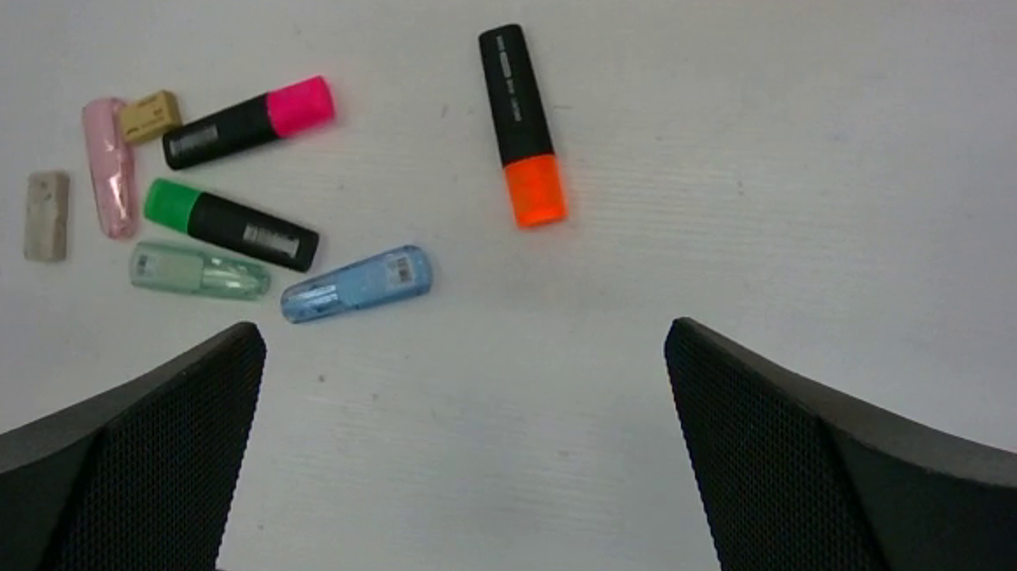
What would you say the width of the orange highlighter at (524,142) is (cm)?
2.5 centimeters.
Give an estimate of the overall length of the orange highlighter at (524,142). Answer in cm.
10.4 centimeters.
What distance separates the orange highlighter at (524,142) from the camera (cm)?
34.6 centimeters.
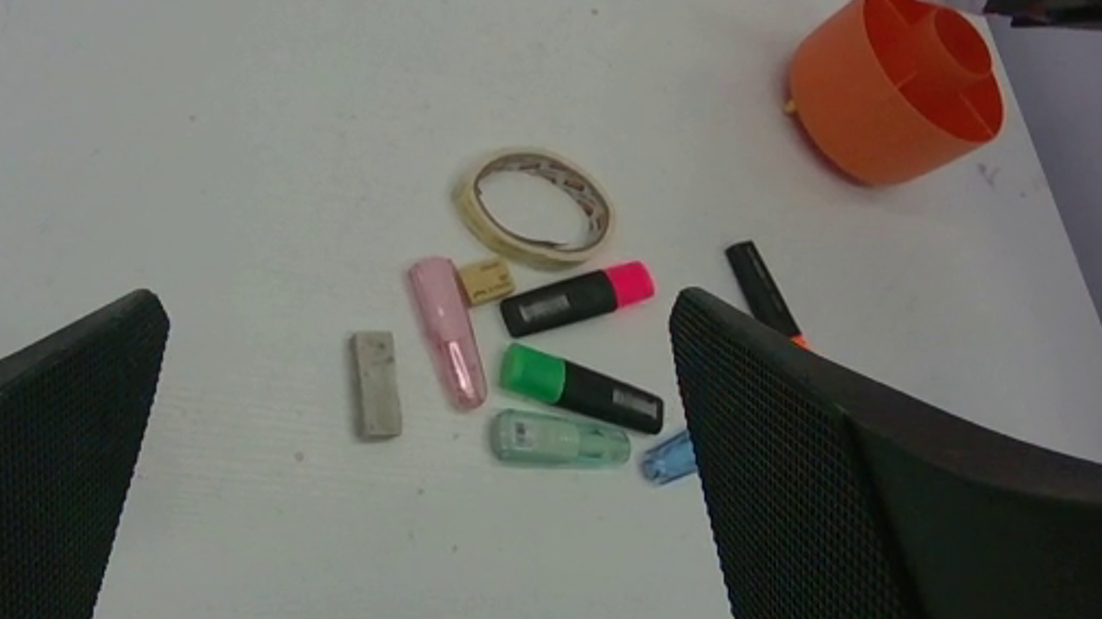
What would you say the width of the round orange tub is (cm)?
14.6 centimeters.
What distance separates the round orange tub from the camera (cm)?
59.6 centimeters.
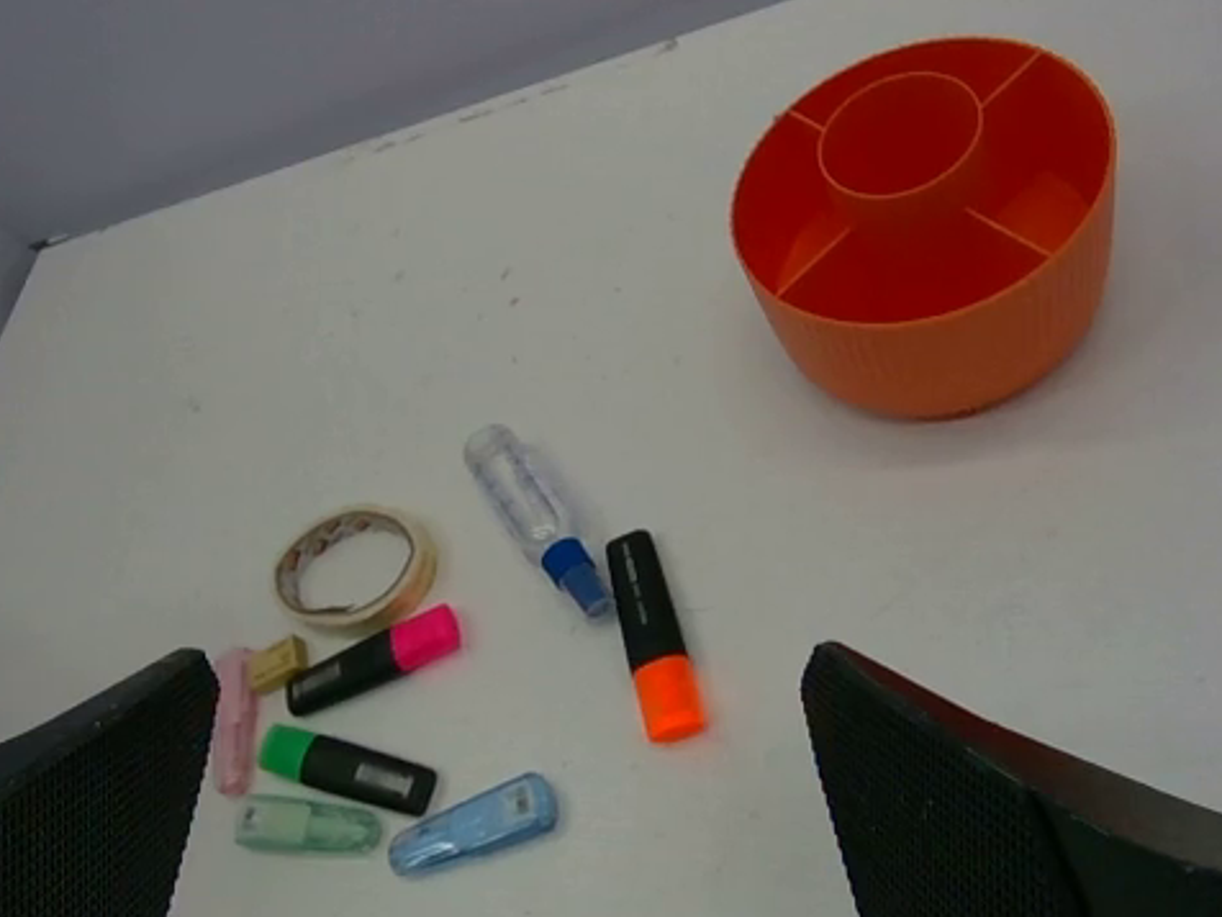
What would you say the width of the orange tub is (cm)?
14.8 centimeters.
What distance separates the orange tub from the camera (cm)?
39.1 centimeters.
